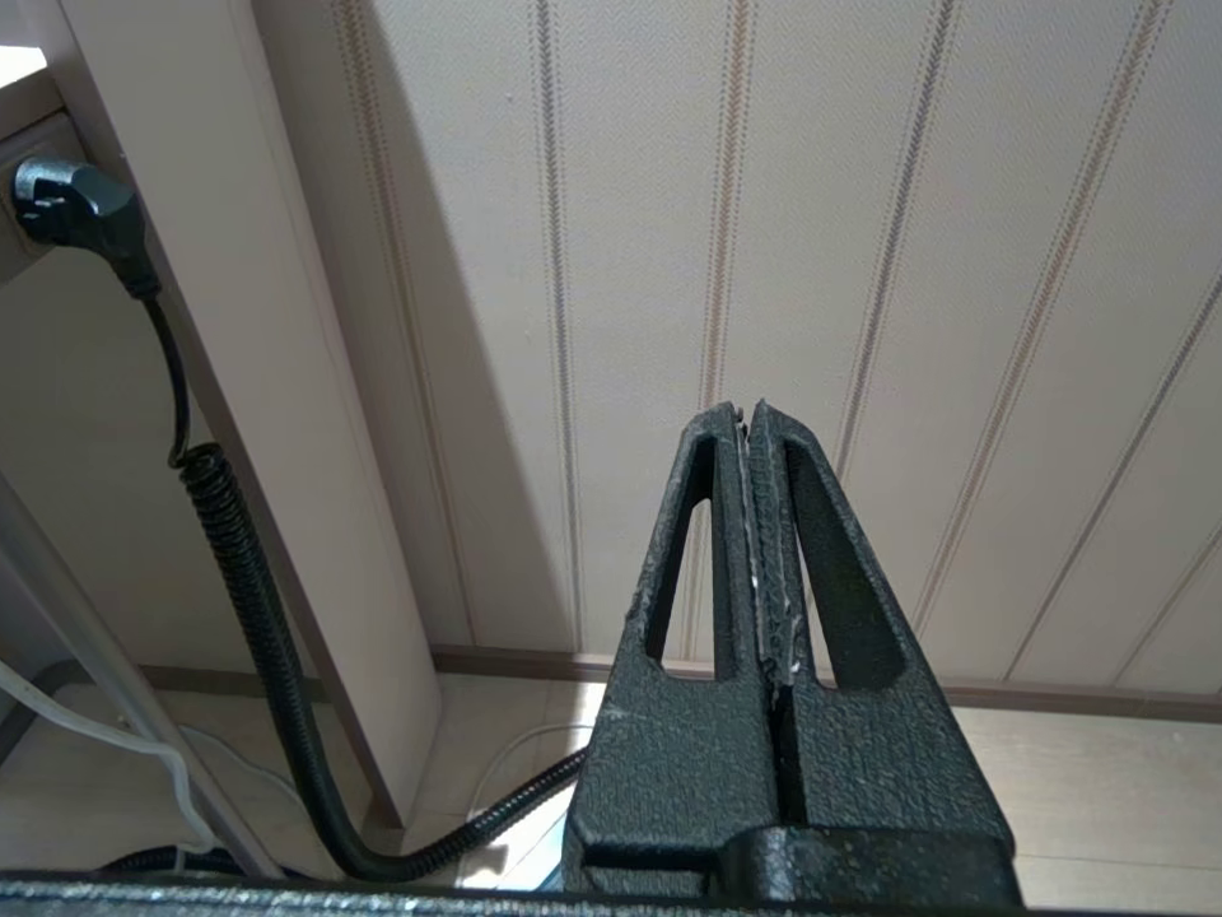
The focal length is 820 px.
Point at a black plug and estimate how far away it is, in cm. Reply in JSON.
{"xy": [77, 208], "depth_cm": 33.5}
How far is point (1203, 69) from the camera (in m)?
0.461
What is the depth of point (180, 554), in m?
0.797
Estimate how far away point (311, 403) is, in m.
0.566
